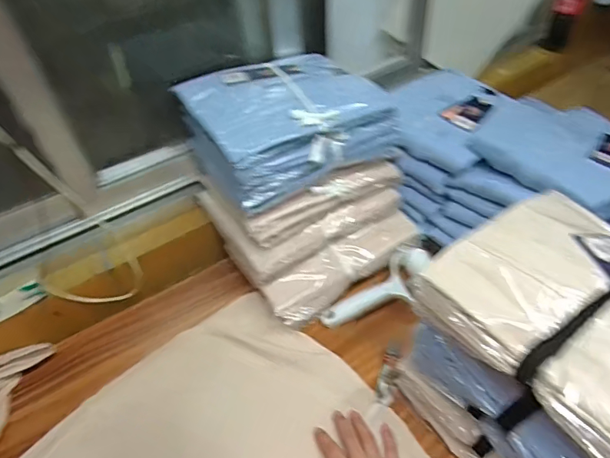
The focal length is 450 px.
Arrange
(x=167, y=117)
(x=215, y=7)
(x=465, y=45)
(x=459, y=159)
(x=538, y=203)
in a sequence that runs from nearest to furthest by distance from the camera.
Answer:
(x=538, y=203), (x=459, y=159), (x=215, y=7), (x=167, y=117), (x=465, y=45)

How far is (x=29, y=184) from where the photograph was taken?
0.806 m

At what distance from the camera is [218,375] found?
0.593 meters

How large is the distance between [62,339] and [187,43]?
1.764 feet

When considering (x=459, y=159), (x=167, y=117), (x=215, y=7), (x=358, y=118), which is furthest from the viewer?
(x=167, y=117)

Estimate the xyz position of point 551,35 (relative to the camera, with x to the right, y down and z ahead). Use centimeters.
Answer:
(57.5, -45.1, 103.9)

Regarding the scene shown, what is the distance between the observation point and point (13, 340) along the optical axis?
651 mm

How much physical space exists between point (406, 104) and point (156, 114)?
470 mm

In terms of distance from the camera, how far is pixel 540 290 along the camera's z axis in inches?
15.32

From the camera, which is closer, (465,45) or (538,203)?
(538,203)

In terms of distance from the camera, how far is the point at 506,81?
101.4cm

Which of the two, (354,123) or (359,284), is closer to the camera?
(354,123)

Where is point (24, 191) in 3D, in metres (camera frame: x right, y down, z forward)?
(-0.507, -0.067, 0.804)

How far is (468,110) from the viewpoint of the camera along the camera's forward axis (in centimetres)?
76.8

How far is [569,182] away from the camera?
1.869 feet

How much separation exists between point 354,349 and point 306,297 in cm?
10.2

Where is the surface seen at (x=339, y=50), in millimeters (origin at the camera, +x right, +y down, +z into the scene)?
(64, -329, 819)

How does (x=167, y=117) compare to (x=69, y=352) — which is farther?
(x=167, y=117)

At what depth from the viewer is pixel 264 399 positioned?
57.8 cm

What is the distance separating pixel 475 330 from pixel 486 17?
0.805m

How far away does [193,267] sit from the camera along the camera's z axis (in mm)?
737

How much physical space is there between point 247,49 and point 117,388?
1.792 feet

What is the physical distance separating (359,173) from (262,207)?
0.161m
